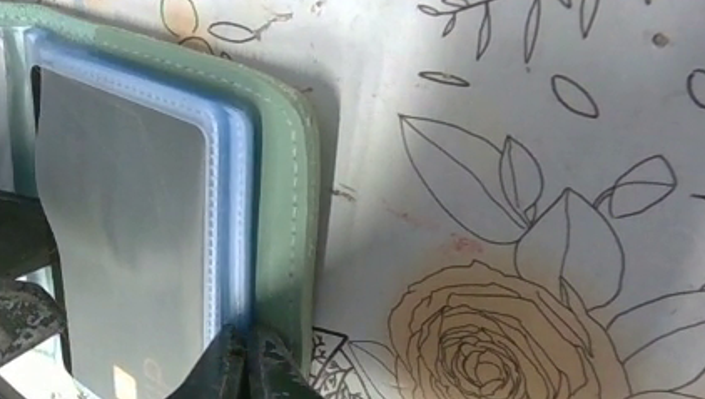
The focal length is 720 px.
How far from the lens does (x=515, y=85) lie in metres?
0.105

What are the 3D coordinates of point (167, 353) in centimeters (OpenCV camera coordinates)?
(-4.0, 3.3, 15.2)

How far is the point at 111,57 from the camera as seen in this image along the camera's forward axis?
14.1 centimetres

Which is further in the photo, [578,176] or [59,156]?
[59,156]

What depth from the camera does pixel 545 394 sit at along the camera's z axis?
117 mm

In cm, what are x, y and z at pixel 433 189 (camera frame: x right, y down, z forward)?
(1.2, -0.1, 11.7)

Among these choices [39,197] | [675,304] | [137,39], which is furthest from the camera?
[39,197]

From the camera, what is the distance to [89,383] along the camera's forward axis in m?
0.181

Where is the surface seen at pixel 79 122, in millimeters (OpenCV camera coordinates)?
(-58, -16, 147)

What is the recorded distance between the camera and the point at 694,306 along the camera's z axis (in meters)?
0.100

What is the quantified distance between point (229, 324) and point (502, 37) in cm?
7.1

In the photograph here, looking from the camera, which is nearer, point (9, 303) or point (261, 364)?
point (261, 364)

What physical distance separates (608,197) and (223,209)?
0.205 ft

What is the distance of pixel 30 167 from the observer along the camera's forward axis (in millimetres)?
165

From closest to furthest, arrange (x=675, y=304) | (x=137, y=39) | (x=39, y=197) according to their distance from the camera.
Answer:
(x=675, y=304), (x=137, y=39), (x=39, y=197)

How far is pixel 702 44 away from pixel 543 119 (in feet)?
0.067

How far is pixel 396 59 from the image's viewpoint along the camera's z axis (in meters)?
0.113

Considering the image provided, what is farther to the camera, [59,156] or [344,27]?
[59,156]

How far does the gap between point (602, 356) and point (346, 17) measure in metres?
0.064

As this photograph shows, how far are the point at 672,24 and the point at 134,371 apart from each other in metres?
0.129

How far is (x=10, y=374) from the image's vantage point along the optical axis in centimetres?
23.3

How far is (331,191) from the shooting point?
12.8 cm
